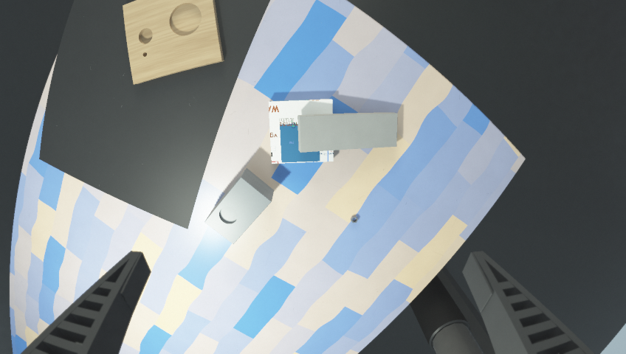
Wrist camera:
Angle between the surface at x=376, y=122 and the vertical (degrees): 81°
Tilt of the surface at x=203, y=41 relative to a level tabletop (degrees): 0°
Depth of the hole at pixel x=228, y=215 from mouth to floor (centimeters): 0.4 cm
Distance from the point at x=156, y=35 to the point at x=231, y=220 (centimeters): 27.2 cm
